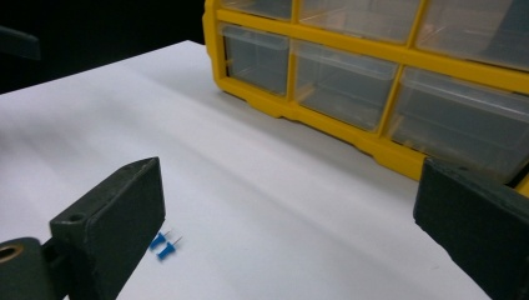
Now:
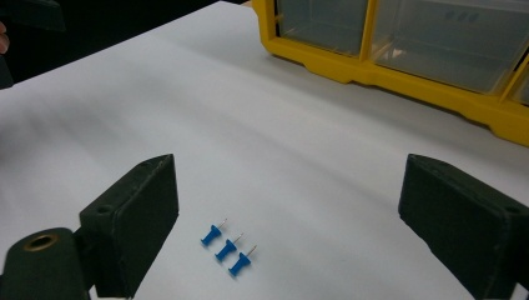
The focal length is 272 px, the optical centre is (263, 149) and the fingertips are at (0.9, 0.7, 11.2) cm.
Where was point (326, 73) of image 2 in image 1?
[263, 108]
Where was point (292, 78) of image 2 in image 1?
[236, 111]
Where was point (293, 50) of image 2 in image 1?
[238, 88]
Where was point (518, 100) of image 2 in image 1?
[389, 137]
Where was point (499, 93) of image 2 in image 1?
[376, 131]
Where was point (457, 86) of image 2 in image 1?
[352, 125]
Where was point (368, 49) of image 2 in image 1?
[293, 92]
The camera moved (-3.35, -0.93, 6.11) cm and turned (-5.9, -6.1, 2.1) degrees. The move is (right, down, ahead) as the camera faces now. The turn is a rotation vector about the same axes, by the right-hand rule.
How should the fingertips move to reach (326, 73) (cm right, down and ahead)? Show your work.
In image 1: (263, 108)
Lens distortion: small
With the camera's turn undone = (263, 108) rotated by (5.9, 6.1, -2.1) degrees = (290, 78)
Disparity in x = 290 - 326 = -36 px
Pixels from centre = 290 - 263 = 27 px
Depth = (focal length * move right - pixels from centre * move ahead) / disparity = (272 * (-3.35) - 27 * 6.11) / (-36) = (-911.2 - 164.97) / (-36) = -1076.17 / (-36) = 29.9 cm
Right of the camera = (x - centre x) * depth / focal length = (326 - 263) * 29.9 / 272 = 6.9 cm
Down from the camera = (y - centre y) * depth / focal length = (73 - 149) * 29.9 / 272 = -8.4 cm
Offset = (right, down, depth) - fingertips = (6.9, -8.4, 29.9) - (0.9, 0.7, 11.2) = (6.0, -9.1, 18.7) cm
Is that point where the fingertips would close? no
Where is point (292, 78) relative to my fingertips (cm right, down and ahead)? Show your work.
In image 1: (236, 111)
Lens distortion: small
With the camera's turn undone = (236, 111) rotated by (5.9, 6.1, -2.1) degrees = (263, 83)
Disparity in x = 263 - 292 = -29 px
Pixels from centre = 263 - 263 = 0 px
Depth = (focal length * move right - pixels from centre * move ahead) / disparity = (272 * (-3.35) - 0 * 6.11) / (-29) = (-911.2 - 0) / (-29) = -911.2 / (-29) = 31.4 cm
Right of the camera = (x - centre x) * depth / focal length = (292 - 263) * 31.4 / 272 = 3.3 cm
Down from the camera = (y - centre y) * depth / focal length = (78 - 149) * 31.4 / 272 = -8.2 cm
Offset = (right, down, depth) - fingertips = (3.3, -8.2, 31.4) - (0.9, 0.7, 11.2) = (2.4, -8.9, 20.2) cm
Is that point where the fingertips would close? no
